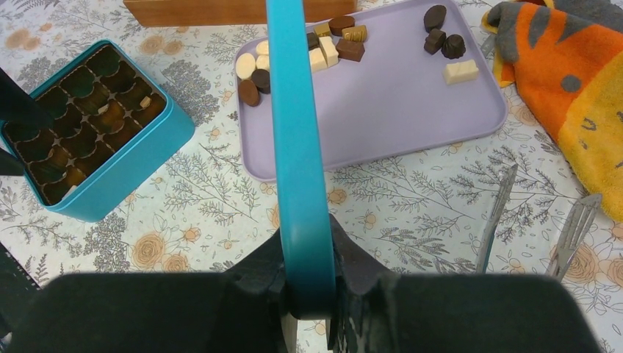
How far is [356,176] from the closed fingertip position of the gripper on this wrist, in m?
0.217

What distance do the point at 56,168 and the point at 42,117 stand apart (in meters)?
0.082

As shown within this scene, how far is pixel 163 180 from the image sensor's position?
0.398 metres

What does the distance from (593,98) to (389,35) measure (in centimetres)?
24.0

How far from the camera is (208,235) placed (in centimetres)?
36.1

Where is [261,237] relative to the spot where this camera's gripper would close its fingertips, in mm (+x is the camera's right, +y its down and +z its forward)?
(-57, 44, 201)

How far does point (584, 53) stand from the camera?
1.077 feet

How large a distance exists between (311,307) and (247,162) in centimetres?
32.3

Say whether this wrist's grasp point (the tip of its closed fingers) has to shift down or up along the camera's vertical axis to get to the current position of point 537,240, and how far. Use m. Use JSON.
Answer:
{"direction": "down", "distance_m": 0.040}

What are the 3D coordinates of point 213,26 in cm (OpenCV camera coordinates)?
(-15.6, -23.8, 48.8)

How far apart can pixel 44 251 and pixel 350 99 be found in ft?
1.382

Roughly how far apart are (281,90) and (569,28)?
393 mm

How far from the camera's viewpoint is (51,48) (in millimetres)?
531

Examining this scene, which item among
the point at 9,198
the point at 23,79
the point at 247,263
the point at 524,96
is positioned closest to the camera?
the point at 247,263

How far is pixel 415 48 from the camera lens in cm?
40.8

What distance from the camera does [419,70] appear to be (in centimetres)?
39.4

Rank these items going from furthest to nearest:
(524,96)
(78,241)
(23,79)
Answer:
(23,79) → (78,241) → (524,96)

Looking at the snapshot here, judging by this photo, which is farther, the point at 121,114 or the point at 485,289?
the point at 121,114

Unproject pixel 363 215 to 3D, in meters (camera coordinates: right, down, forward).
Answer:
(0.052, 0.038, 0.342)

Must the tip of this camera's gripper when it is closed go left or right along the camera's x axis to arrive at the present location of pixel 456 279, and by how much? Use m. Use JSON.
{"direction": "right", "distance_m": 0.016}

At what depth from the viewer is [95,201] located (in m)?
0.366

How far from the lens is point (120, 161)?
35.8 centimetres

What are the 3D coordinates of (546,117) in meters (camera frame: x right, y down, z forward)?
(0.249, -0.067, 0.337)

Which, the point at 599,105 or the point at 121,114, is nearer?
the point at 599,105

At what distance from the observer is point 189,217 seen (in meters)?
0.373

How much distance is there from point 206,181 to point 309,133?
335mm

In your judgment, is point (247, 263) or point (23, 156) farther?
point (23, 156)
